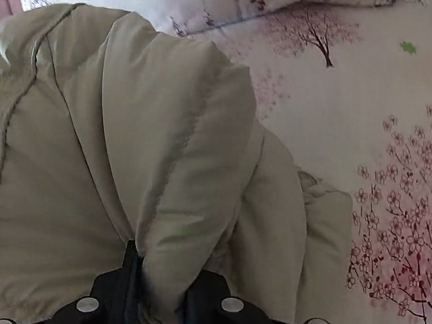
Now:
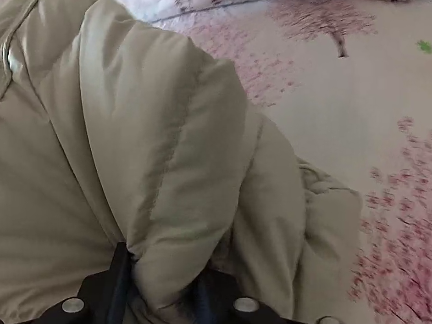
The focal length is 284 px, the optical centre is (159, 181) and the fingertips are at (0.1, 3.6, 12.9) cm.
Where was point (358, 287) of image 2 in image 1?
[352, 275]
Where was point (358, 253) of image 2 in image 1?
[350, 245]
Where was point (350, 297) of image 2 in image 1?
[344, 284]
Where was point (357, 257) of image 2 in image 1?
[349, 249]
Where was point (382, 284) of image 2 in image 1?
[375, 271]
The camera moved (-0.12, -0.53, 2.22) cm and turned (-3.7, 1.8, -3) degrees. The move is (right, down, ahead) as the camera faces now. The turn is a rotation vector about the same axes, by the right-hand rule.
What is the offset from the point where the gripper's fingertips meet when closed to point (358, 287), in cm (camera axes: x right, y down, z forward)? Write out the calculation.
In image 1: (352, 275)
Lens distortion: too large to triangulate
Estimated depth: about 12.1 cm
Right of the camera: about 11.0 cm
Down from the camera: about 5.9 cm
From the fingertips = (right, down, depth) - fingertips = (11.0, 5.9, 12.1) - (0.1, 3.6, 12.9) = (10.9, 2.3, -0.8) cm
Would the fingertips close on that exact spot? no
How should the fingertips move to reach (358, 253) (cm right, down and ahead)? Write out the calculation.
In image 1: (350, 245)
Lens distortion: too large to triangulate
Estimated depth: about 12.9 cm
Right of the camera: about 11.3 cm
Down from the camera: about 4.1 cm
From the fingertips = (right, down, depth) - fingertips = (11.3, 4.1, 12.9) - (0.1, 3.6, 12.9) = (11.2, 0.5, 0.0) cm
Would the fingertips close on that exact spot? no
